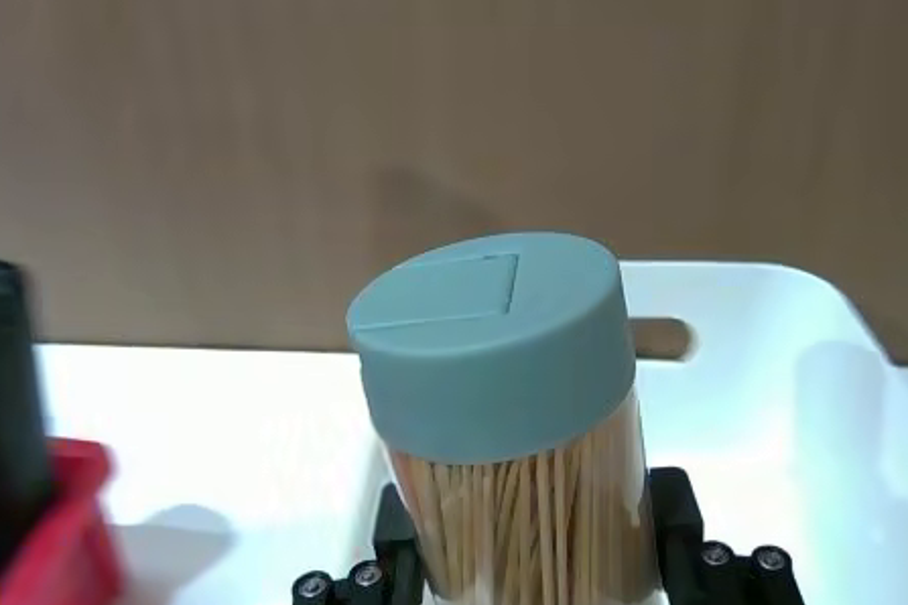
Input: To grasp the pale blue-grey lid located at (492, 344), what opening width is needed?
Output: About 4 centimeters
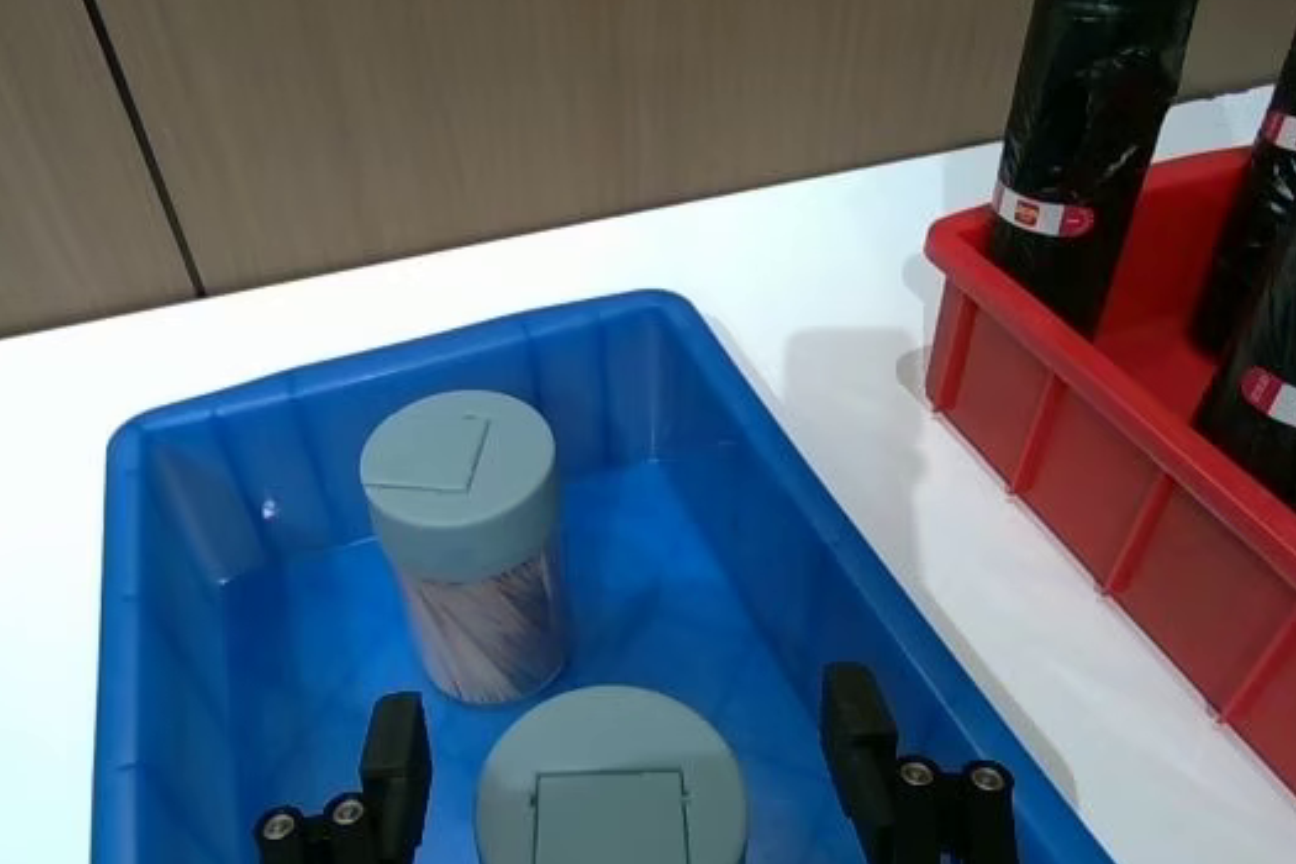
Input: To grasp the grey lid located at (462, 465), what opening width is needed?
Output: About 4 centimeters
